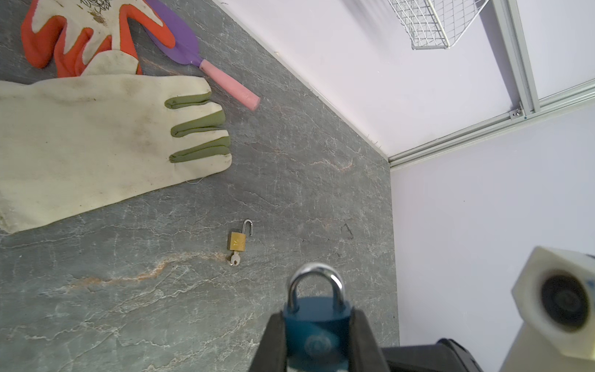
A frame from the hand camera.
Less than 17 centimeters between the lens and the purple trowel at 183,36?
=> no
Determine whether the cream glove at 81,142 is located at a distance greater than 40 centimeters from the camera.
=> no
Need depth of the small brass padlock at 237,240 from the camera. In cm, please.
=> 36.9 centimeters
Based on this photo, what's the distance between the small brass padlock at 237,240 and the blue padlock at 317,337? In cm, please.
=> 30.1 centimeters
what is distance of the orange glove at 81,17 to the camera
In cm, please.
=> 29.6 centimeters
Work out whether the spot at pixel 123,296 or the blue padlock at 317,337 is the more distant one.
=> the spot at pixel 123,296
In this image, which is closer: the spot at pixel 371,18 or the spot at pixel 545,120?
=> the spot at pixel 371,18
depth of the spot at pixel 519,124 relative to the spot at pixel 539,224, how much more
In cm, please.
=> 8.8 centimeters
